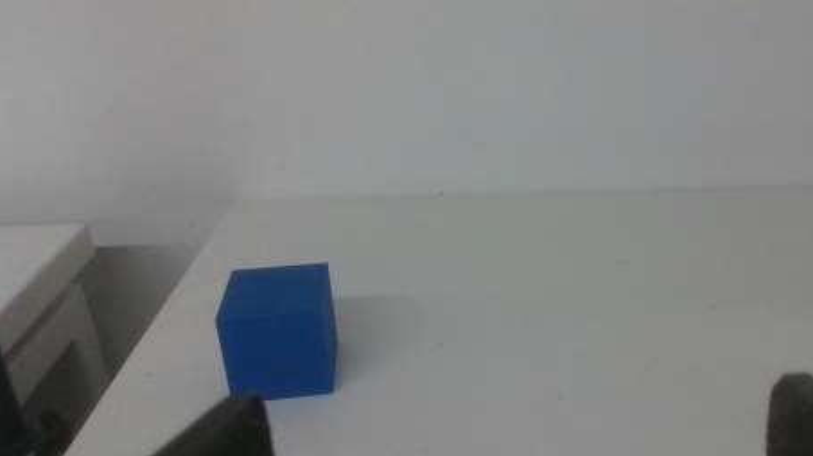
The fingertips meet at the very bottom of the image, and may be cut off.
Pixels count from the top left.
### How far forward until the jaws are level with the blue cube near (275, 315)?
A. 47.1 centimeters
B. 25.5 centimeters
B.

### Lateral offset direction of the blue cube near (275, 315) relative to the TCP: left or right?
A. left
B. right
A.

